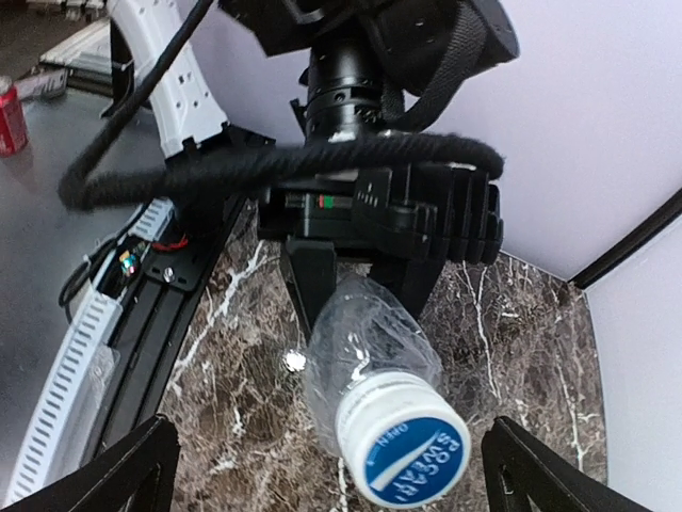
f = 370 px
The white-and-blue cap at pixel (402,446) — depth?
Options: 155mm | 79mm
Answer: 79mm
The point at (341,275) — depth?
Options: 316mm | 613mm | 84mm | 163mm
Answer: 163mm
The point at (207,116) — depth?
Options: 71mm | 153mm | 331mm
Answer: 331mm
The point at (299,28) — depth?
Options: 167mm | 84mm | 236mm | 119mm
Answer: 167mm
